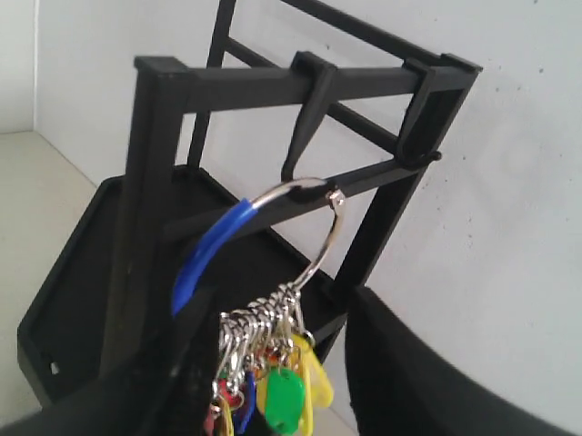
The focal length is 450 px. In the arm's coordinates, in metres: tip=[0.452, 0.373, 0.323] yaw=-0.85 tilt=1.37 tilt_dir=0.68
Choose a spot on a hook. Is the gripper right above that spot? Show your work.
Hook: at (305, 127)
Spot straight below the gripper: below the image
Offset right in the image: about 0.000 m
Offset up in the image: about 0.071 m
Image right, in the arm's axes = (cos(yaw), sin(yaw)) = (cos(-0.85), sin(-0.85)) = (0.660, -0.751)
Image up, in the arm's axes = (-sin(yaw), cos(yaw)) = (0.751, 0.660)
Move = offset right * image right + offset up * image up = 0.000 * (0.660, -0.751) + 0.071 * (0.751, 0.660) = (0.053, 0.047) m
New position = tip + move = (0.452, 0.373) + (0.053, 0.047) = (0.505, 0.420) m
Length of the move = sqrt(0.053^2 + 0.047^2) = 0.071 m
Lined up (within 0.02 m)? 0.071 >= 0.02, so no
